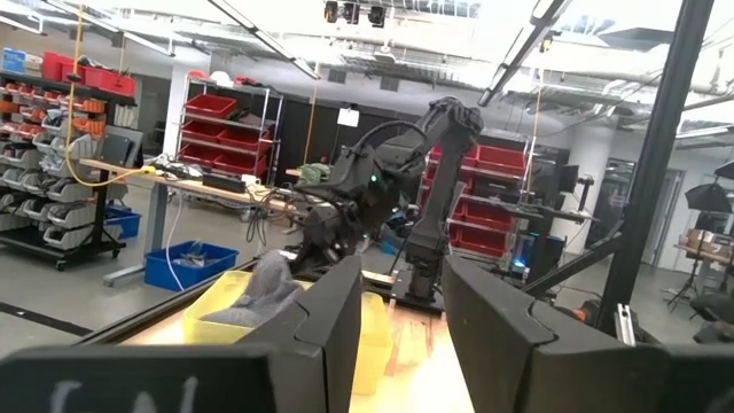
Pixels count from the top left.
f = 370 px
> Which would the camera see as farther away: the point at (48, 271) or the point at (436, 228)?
the point at (48, 271)
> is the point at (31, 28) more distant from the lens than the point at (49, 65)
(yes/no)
yes
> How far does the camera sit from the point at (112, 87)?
2.64 m
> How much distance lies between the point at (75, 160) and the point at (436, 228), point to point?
2.73 m
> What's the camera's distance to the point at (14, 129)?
2.54 m
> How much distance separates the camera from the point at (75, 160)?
2.45 m
